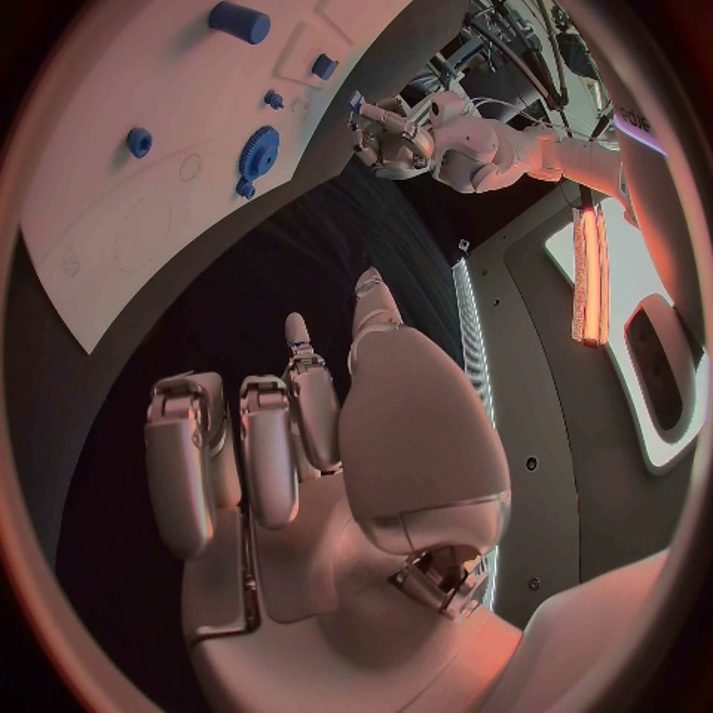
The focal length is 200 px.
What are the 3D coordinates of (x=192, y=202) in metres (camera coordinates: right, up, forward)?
(-0.162, 0.125, 0.142)

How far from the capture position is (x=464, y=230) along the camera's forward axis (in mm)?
2880

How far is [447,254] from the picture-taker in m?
3.215

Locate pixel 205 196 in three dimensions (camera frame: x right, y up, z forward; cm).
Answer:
(-15.8, 13.8, 15.6)

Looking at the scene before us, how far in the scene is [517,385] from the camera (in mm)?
1459

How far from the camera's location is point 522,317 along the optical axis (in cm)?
169.2

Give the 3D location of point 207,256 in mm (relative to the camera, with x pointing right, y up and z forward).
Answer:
(-236, 131, 262)

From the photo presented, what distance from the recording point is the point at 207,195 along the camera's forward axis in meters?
0.157

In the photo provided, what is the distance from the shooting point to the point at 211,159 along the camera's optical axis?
0.417 ft

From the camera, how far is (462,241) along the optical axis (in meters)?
3.005

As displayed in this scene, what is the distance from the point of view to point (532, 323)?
1548mm

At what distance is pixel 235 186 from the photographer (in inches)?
7.66
